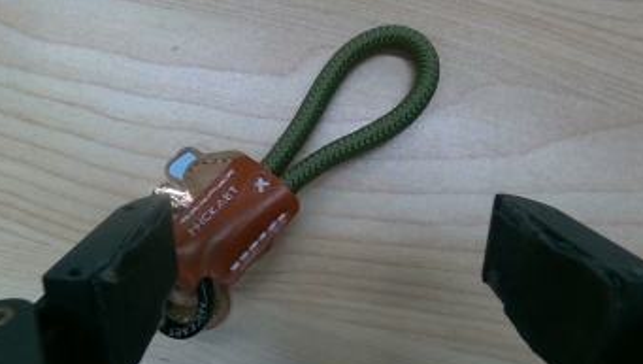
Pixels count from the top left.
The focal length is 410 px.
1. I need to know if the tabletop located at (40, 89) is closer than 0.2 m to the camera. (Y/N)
Y
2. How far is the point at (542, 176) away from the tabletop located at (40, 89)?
roughly 16.8 cm
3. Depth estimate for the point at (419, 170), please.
roughly 13.3 cm
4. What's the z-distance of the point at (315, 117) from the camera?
roughly 12.8 cm
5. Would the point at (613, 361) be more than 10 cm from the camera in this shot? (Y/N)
N
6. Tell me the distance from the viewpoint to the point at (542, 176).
roughly 13.3 cm
